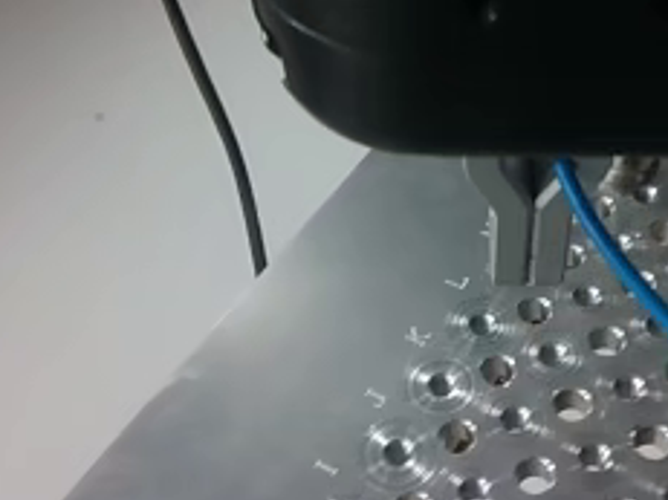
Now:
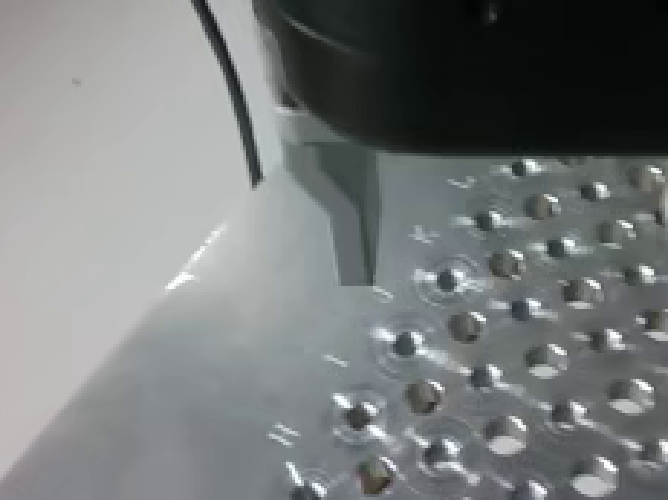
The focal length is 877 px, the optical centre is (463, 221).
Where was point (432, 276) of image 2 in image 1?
[464, 319]
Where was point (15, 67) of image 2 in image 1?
[43, 91]
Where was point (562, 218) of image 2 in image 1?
[587, 266]
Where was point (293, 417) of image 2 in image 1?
[333, 455]
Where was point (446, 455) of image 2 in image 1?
[479, 492]
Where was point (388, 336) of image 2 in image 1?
[423, 377]
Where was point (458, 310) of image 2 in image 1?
[490, 353]
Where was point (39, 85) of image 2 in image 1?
[65, 109]
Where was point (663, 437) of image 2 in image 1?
out of view
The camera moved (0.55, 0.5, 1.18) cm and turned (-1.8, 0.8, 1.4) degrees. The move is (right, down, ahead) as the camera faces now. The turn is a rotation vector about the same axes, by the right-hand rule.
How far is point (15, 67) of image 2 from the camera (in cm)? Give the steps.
Match in image 1: (43, 91)
Lens distortion: small
With the camera's turn undone = (43, 91) rotated by (1.8, -0.8, -1.4) degrees = (22, 72)
Parallax in x = 22 - 15 = 7 px, too small to triangulate
Estimated depth ~ 132.4 cm
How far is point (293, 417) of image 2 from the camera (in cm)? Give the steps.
Match in image 1: (333, 455)
Lens distortion: small
With the camera's turn undone = (333, 455) rotated by (1.8, -0.8, -1.4) degrees = (327, 429)
Parallax in x = 327 - 293 = 34 px
Pixels from centre = 327 - 463 = -136 px
Depth = (focal length * move right - pixels from centre * move ahead) / parallax = (877 * 0.55 - (-136) * 1.18) / 34 = (482.35 - (-160.48)) / 34 = 642.83 / 34 = 18.9 cm
